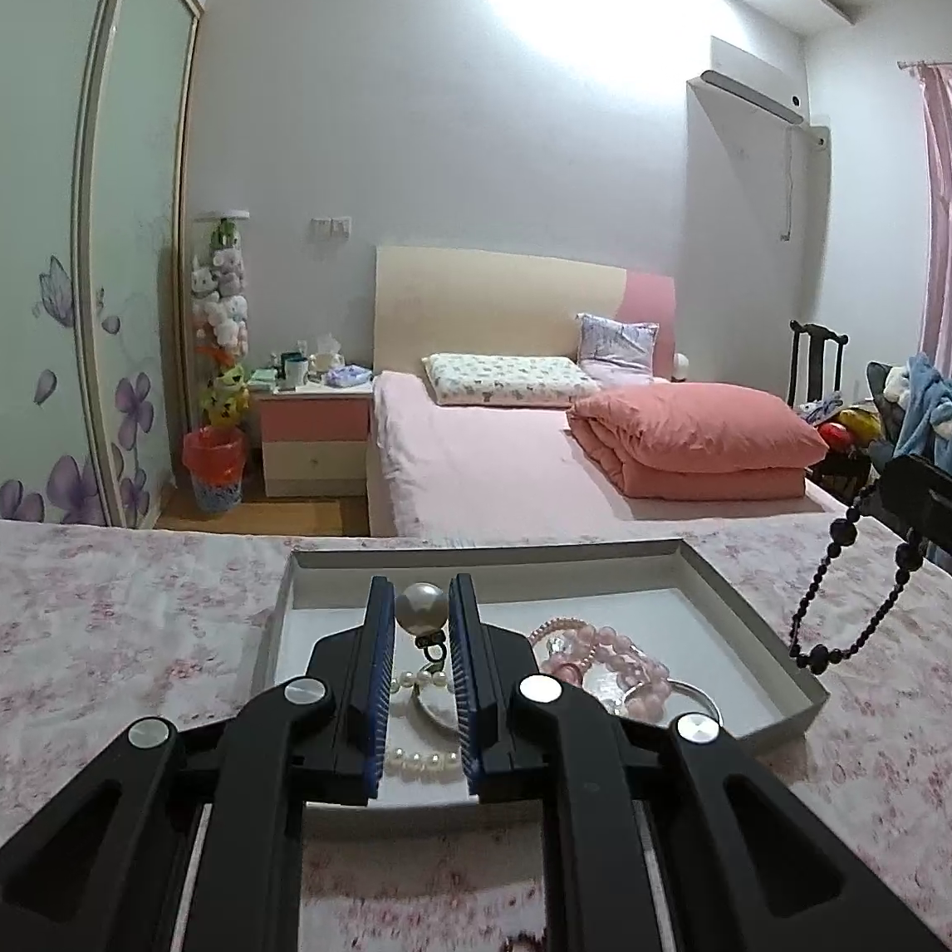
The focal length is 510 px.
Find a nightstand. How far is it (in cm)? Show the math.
Position in the image: (314, 428)
Endpoints: (312, 384), (316, 496)
Apparent size = √((316 - 312)² + (496 - 384)²) = 112 px
Real size ≈ 46.0 cm
Depth = focal length · real size / apparent size = 510 · 46.0 / 112 = 209.5 cm
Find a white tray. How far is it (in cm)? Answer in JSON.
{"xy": [655, 592], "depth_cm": 37.7}
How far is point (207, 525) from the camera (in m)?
1.825
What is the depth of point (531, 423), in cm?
171.3
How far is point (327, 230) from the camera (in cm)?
201.6
